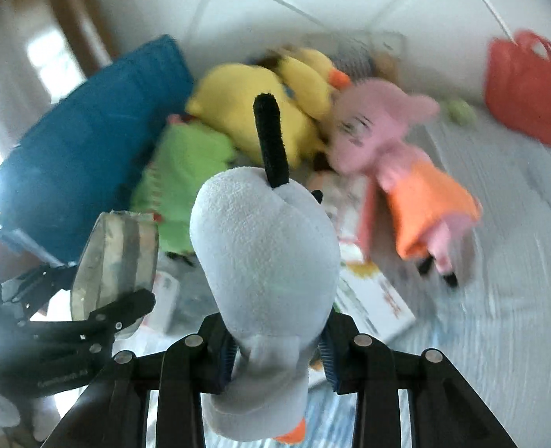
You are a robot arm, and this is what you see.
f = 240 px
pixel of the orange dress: (428, 206)
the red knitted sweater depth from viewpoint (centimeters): Can't see any red knitted sweater.
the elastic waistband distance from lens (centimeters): Not in view.
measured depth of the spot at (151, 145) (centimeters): 46.3
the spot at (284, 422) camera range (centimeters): 8.1
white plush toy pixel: (264, 254)
